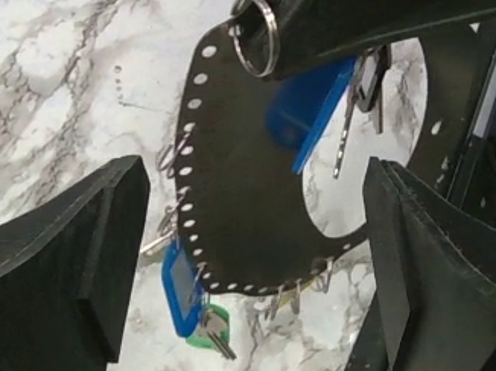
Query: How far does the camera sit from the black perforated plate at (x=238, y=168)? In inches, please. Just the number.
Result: 8.2
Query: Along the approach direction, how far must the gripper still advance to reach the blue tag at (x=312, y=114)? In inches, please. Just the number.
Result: 1.7
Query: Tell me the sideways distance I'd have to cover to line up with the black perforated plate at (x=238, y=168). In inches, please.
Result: 0.3 left
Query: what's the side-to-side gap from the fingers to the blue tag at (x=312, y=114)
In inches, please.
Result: 0.7 right
